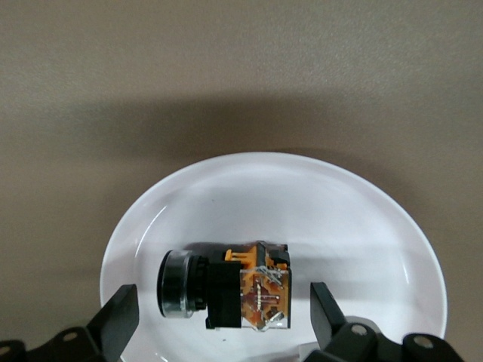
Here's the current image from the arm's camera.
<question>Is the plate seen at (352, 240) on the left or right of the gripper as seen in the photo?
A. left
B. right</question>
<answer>B</answer>
